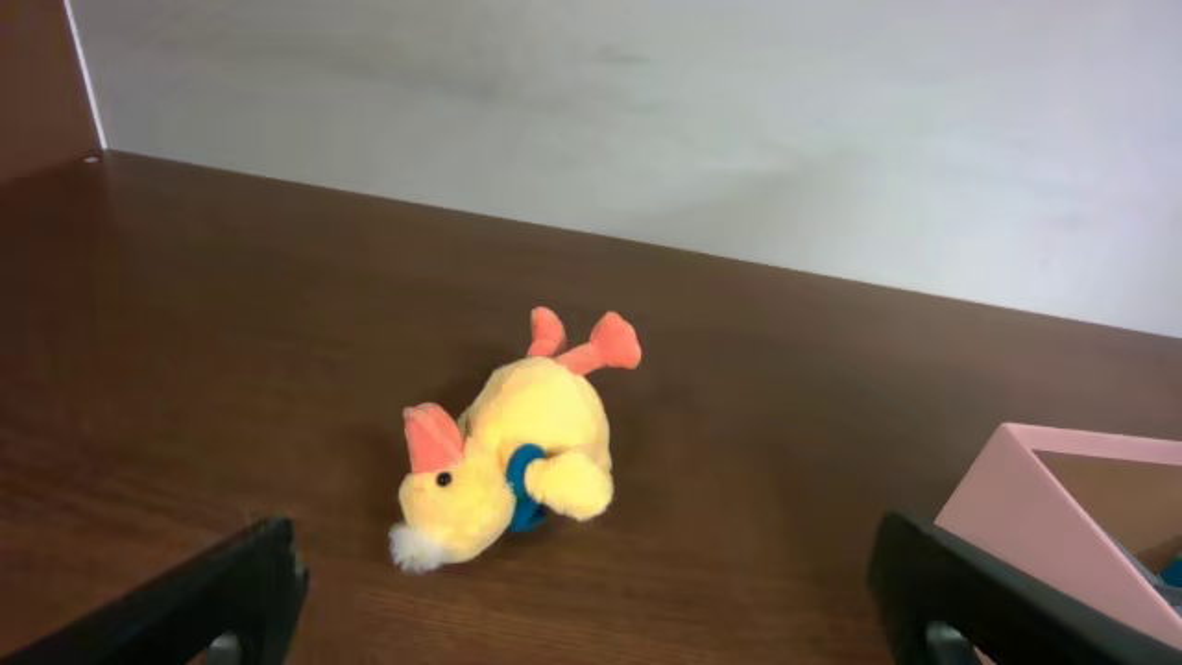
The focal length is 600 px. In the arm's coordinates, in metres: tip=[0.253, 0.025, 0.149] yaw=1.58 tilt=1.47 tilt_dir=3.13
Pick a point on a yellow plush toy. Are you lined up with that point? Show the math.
Yellow plush toy: at (510, 462)
Where the gripper would land, going straight down: below the image
Gap right in the image ≈ -0.019 m
Gap up in the image ≈ 0.133 m
Image right, in the arm's axes = (cos(yaw), sin(yaw)) = (cos(1.58), sin(1.58)) = (-0.009, 1.000)
Image up, in the arm's axes = (-sin(yaw), cos(yaw)) = (-1.000, -0.009)
Move = gap right × image right + gap up × image up = -0.019 × (-0.009, 1.000) + 0.133 × (-1.000, -0.009) = (-0.133, -0.020) m
Goal = tip + move = (0.253, 0.025) + (-0.133, -0.020) = (0.120, 0.005) m
Distance to move = √((-0.133)² + (-0.020)²) = 0.134 m
Lined up (within 0.02 m)? 0.134 ≥ 0.02, so no
